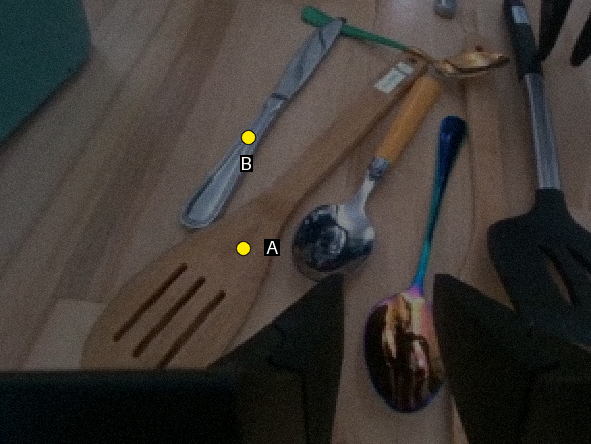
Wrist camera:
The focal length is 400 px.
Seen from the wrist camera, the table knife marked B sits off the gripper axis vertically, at 0.9 in up.
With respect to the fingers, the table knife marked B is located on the left.
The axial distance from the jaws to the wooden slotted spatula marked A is 3.5 in.
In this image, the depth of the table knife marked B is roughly 9.8 in.
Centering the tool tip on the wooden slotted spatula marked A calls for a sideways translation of 2.7 in to the left.
